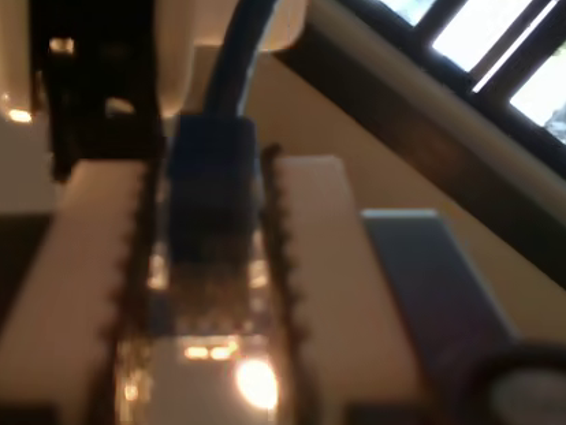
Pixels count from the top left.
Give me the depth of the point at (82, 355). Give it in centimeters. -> Depth: 7.5 centimetres.
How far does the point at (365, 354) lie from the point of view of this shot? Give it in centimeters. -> 7.5 centimetres from the camera.
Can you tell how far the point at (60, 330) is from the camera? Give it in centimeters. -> 7.8 centimetres, roughly.
